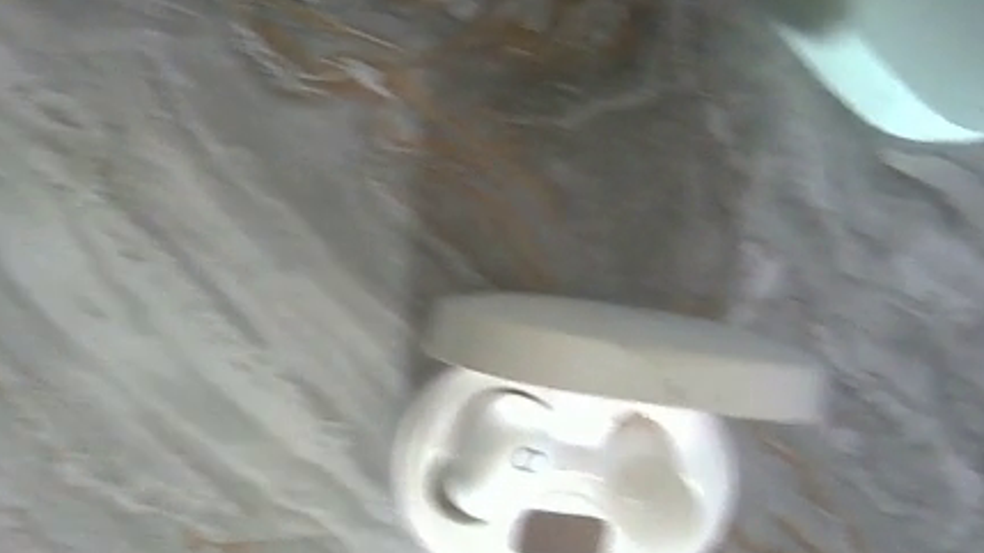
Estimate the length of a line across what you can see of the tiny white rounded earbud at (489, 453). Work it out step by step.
Physical span ≈ 1.6 cm
Endpoints: (455, 444), (551, 470)
Span in pixels = √((551 − 455)² + (470 − 444)²) = 99 px
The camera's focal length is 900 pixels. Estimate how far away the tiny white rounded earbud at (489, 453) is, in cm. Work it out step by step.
Distance = focal length × physical span ÷ span in pixels = 900 × 1.6 ÷ 99 = 14.5 cm
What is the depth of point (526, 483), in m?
0.150
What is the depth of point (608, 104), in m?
0.166
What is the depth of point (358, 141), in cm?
16.3
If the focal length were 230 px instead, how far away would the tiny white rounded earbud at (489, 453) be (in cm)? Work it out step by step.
Distance = focal length × physical span ÷ span in pixels = 230 × 1.6 ÷ 99 = 3.7 cm
